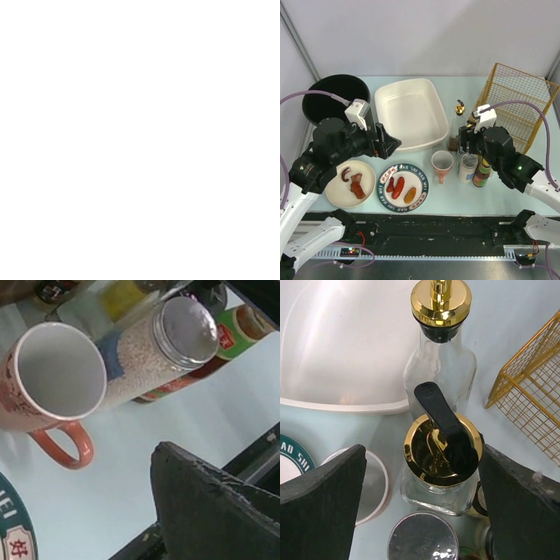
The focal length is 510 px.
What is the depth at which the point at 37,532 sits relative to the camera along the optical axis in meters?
0.459

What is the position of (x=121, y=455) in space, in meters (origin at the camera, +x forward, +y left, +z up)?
(0.536, 0.022, -0.036)

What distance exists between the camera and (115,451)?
1.749 feet

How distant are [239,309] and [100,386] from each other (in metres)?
0.130

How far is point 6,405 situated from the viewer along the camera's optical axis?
1.327ft

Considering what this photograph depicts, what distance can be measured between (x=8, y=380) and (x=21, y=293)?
137mm

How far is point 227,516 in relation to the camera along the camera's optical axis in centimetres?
10.6

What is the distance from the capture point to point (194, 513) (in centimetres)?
12.2

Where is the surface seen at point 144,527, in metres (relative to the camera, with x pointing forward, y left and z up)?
(0.532, -0.001, -0.107)

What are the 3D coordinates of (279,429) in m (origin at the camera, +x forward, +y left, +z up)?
(0.689, -0.164, -0.010)

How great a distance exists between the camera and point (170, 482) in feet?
0.450

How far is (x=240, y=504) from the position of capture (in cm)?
10.4

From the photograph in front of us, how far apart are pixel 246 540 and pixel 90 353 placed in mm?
337

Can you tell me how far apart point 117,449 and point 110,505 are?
5.9cm

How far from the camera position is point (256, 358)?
2.287ft

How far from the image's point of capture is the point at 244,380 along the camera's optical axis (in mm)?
673

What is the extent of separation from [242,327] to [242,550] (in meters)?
0.359
